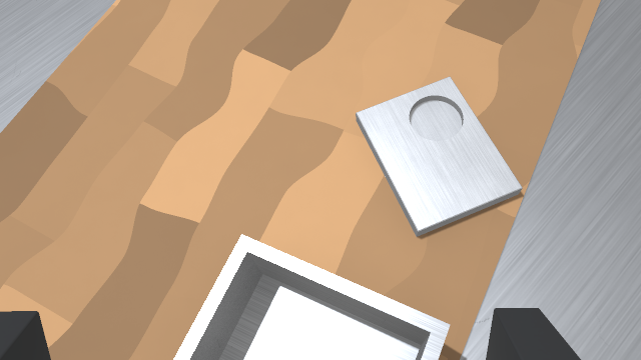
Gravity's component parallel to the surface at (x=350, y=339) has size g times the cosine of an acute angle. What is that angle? 90°
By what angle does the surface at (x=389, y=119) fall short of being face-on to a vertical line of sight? 0°
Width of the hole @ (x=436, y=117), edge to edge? 34 millimeters
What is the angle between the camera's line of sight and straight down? 26°
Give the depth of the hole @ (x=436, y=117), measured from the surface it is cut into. 6 millimeters
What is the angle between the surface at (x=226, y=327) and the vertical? 0°
